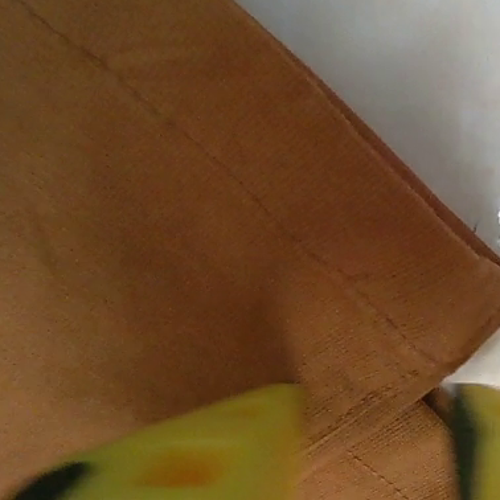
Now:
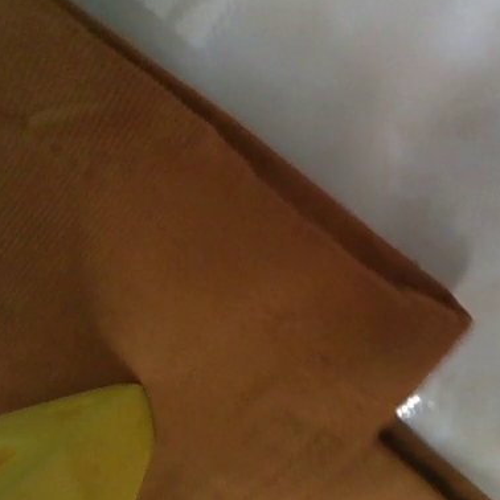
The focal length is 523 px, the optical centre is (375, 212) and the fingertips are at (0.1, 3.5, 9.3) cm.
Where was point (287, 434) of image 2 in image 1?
[339, 392]
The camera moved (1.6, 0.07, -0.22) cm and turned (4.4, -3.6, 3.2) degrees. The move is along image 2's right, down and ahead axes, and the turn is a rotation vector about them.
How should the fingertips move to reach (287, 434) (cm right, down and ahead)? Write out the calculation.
Match in image 1: (339, 392)
Lens distortion: small
With the camera's turn undone = (339, 392) rotated by (-4.4, 3.6, -3.2) degrees = (383, 439)
Parallax in x = 383 − 287 = 96 px
Pixels from centre = 383 − 375 = 8 px
Depth = (focal length × move right − pixels from centre × move ahead) / parallax = (523 × 1.6 − 8 × (-0.22)) / 96 = (836.8 − (-1.76)) / 96 = 838.56 / 96 = 8.7 cm
Right of the camera = (x − centre x) × depth / focal length = (287 − 375) × 8.7 / 523 = -1.5 cm
Down from the camera = (y − centre y) × depth / focal length = (434 − 212) × 8.7 / 523 = 3.7 cm
From the fingertips = (right, down, depth) − fingertips = (-1.5, 3.7, 8.7) − (0.1, 3.5, 9.3) = (-1.6, 0.2, -0.6) cm
Between the fingers? yes
